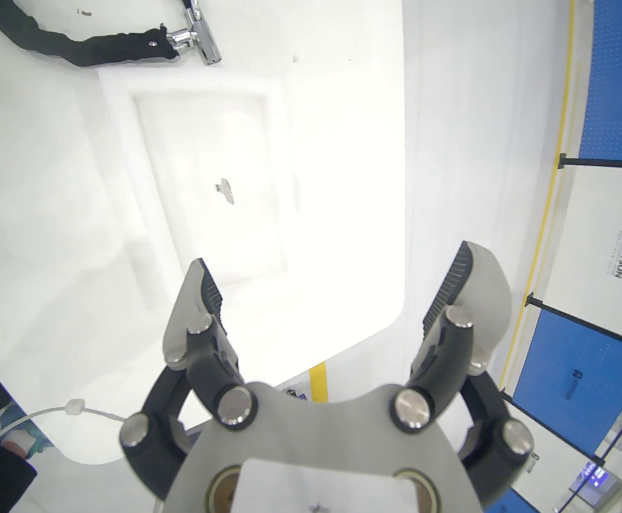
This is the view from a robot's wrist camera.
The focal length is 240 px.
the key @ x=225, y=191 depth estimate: 272 millimeters
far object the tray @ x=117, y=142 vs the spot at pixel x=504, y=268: the spot at pixel x=504, y=268
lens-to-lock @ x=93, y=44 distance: 183 millimeters
